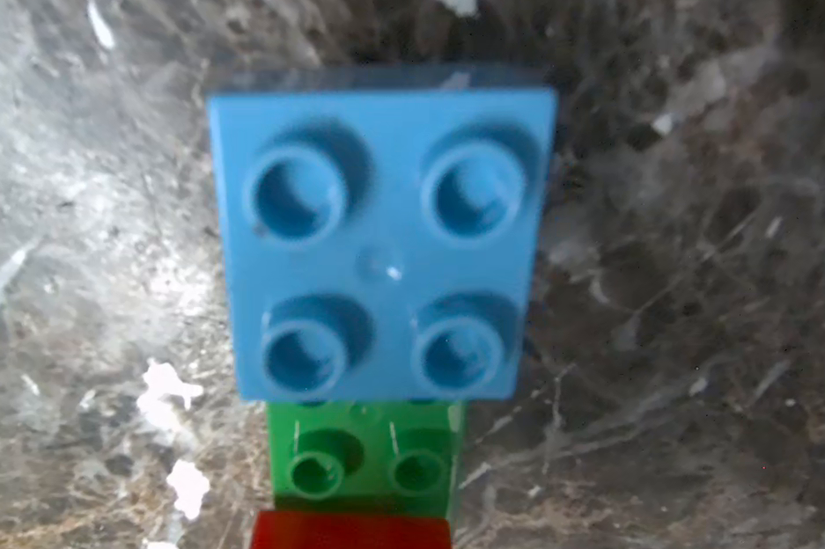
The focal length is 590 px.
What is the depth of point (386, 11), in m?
0.086
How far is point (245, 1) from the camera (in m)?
0.085
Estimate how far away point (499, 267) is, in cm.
6.0
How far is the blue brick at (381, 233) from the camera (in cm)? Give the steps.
True size ≈ 3.1 cm
Endpoints: (222, 235), (536, 232)
Size in pixels = √((536 − 222)² + (235 − 232)²) = 314 px
Distance = focal length × true size / size in pixels = 590 × 3.1 / 314 = 5.8 cm
